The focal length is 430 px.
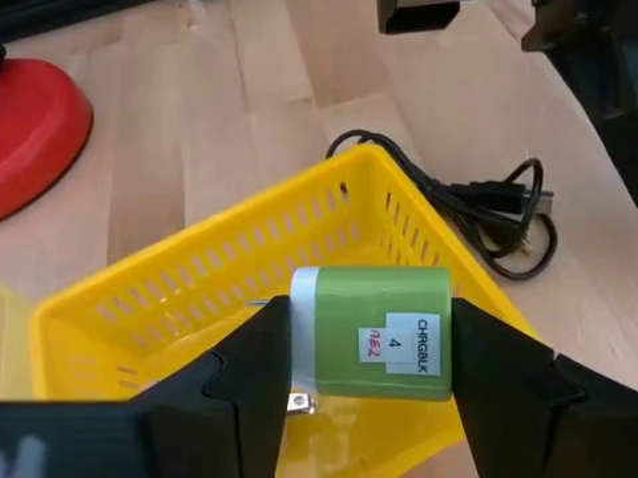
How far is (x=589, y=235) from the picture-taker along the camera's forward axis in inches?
7.66

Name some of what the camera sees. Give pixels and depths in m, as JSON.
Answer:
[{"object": "open yellow basket", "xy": [343, 218], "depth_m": 0.194}, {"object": "small charger-like block", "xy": [368, 348], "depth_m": 0.092}]

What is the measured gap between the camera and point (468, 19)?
297mm

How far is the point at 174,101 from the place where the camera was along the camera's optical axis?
1.011 feet

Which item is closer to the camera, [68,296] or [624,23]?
[624,23]

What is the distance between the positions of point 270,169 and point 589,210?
0.170 meters

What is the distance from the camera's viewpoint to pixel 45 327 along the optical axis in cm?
15.8

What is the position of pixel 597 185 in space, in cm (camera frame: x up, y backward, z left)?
(2.7, -20.8, -13.8)

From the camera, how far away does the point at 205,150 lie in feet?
0.903

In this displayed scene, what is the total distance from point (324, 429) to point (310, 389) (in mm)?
85

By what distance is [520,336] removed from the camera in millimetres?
79

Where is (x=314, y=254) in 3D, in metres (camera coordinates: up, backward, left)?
(-0.007, -0.201, 0.002)

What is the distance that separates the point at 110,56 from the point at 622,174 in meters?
0.369

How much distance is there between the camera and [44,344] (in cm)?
15.5

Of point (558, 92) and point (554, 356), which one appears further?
point (558, 92)

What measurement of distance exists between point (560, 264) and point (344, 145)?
132 mm

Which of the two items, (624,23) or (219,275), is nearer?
(624,23)

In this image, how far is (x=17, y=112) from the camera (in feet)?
0.939
